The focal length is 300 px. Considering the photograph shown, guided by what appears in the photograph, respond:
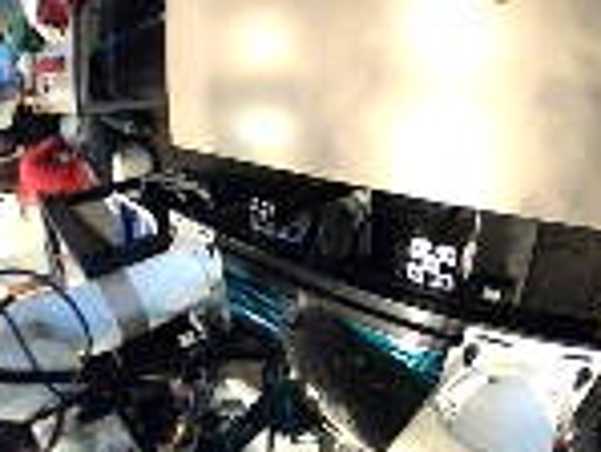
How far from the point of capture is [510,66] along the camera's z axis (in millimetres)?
200

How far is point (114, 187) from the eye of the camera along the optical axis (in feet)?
4.01

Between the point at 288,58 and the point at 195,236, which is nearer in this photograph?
the point at 288,58

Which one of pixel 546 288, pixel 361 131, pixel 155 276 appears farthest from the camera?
pixel 546 288

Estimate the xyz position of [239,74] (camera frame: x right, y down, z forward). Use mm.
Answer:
(-90, -212, 399)

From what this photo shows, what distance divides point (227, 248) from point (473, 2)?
0.43 metres

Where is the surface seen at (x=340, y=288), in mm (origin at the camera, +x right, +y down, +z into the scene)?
(43, 70, 341)

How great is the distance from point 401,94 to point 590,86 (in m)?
0.17

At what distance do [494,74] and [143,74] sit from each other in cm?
216.9

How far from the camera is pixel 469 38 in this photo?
0.21 meters

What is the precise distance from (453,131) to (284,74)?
0.713ft

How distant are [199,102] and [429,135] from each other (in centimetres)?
38.3

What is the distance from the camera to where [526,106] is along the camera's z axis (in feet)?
0.67

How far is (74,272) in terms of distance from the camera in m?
0.61

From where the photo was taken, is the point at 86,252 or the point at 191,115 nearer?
the point at 191,115

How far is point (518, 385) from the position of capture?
0.22m

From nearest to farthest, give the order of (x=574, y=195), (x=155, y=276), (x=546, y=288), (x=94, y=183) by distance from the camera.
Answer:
(x=574, y=195) → (x=155, y=276) → (x=546, y=288) → (x=94, y=183)

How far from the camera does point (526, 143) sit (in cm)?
21.7

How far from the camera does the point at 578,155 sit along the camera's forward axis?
0.19 meters

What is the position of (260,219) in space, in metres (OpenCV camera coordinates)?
(-0.060, -0.008, 0.459)

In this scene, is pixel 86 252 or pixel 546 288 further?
pixel 546 288

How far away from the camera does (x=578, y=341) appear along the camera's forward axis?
0.19 m

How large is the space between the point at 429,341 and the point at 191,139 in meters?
0.48
